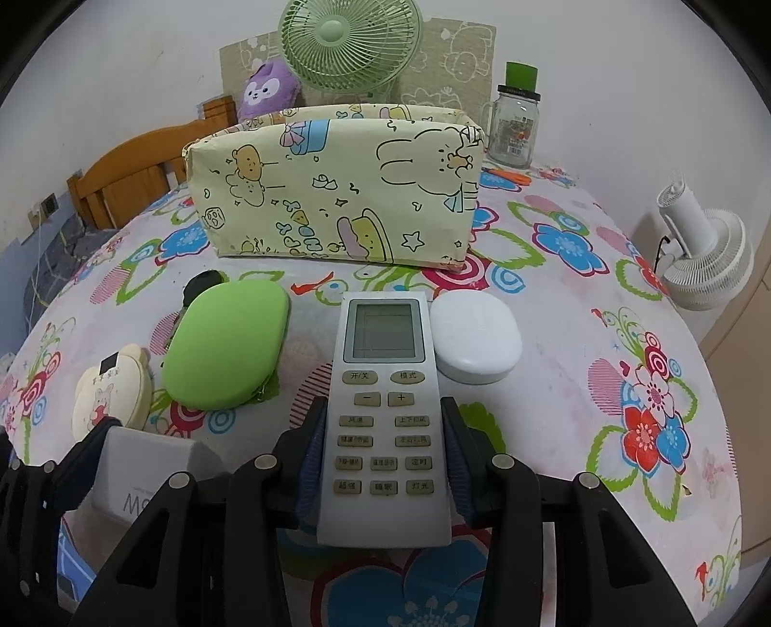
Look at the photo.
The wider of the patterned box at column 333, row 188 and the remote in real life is the patterned box.
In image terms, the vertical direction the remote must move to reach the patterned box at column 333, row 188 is up.
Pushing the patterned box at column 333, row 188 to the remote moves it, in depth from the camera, closer
